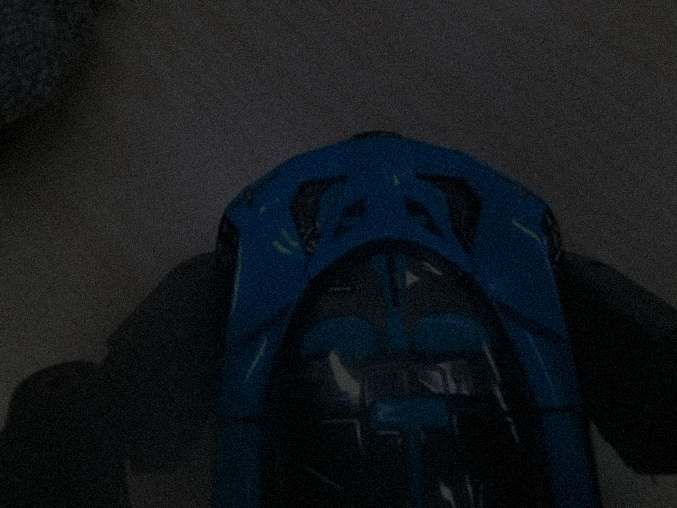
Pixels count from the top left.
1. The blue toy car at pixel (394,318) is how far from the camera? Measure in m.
0.070 meters
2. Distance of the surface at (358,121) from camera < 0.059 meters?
nope
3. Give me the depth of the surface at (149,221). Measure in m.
0.115 meters
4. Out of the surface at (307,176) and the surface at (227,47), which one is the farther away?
the surface at (227,47)
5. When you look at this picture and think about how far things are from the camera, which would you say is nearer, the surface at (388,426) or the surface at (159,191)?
the surface at (388,426)
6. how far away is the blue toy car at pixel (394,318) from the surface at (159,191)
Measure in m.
0.077 meters
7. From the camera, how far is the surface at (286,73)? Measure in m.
0.130 meters
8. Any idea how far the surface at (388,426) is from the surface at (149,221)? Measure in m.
0.082 meters
